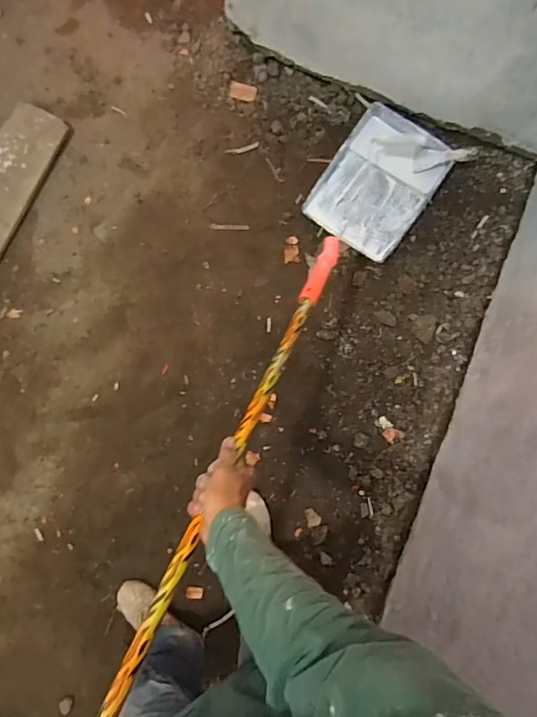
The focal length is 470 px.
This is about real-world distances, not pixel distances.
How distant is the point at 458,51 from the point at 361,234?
1.470 ft

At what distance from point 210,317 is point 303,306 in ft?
1.737

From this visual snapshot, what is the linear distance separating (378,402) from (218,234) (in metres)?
0.633

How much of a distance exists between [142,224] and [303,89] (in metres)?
0.579

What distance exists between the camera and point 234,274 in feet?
4.220

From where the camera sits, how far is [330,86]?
50.77 inches

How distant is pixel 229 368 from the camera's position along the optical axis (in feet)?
4.183

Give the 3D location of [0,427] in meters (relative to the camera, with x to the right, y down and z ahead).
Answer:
(-0.707, 0.182, 1.240)

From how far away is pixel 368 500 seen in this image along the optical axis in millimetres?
1243

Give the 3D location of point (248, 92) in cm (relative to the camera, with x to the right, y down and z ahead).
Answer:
(-5.5, -73.5, 130.1)

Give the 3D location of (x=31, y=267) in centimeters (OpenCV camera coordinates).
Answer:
(-64.1, -24.6, 127.2)

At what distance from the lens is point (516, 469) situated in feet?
2.768

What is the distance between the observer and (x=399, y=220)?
1.265 metres

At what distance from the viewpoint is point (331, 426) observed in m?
1.269

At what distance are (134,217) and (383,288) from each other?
28.20 inches

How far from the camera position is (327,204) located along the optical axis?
1.278 metres

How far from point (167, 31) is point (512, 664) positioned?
1.624m

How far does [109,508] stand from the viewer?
4.051ft
